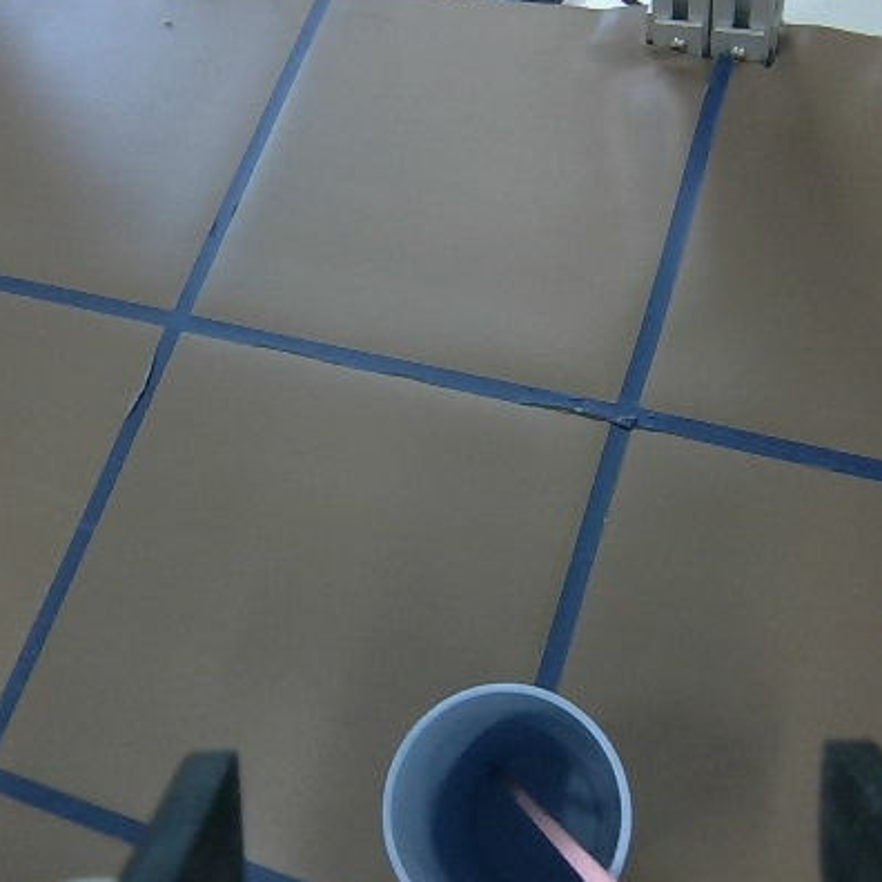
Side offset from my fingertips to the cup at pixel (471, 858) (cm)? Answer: left: 0.4
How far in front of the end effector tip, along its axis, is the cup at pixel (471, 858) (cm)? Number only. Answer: 23.2
